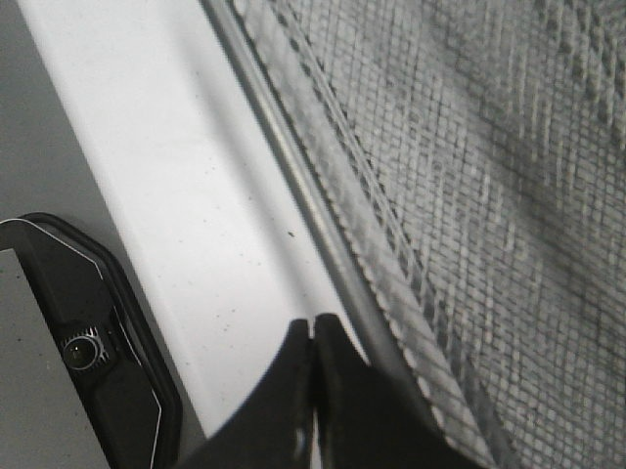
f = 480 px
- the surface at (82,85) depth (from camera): 20.4 cm.
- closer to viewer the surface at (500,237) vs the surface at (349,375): The surface at (349,375).
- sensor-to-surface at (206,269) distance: 19.6 cm.
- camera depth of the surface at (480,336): 17.5 cm.
